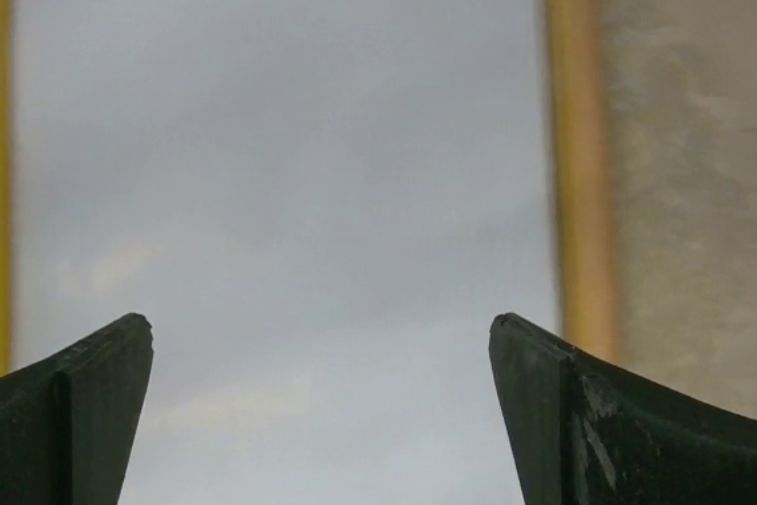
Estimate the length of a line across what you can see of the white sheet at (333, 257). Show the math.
Physical size ≈ 29.4 cm
Opposite edges: (16, 257), (552, 257)
Size in pixels = 552 - 16 = 536 px
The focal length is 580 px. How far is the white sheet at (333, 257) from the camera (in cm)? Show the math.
Depth = focal length × physical size / size in pixels = 580 × 29.4 / 536 = 31.8 cm
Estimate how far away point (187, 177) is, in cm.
31.5
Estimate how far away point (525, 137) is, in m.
0.276
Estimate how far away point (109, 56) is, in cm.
32.7
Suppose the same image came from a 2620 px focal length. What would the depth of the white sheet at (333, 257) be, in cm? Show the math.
Depth = focal length × physical size / size in pixels = 2620 × 29.4 / 536 = 143.7 cm
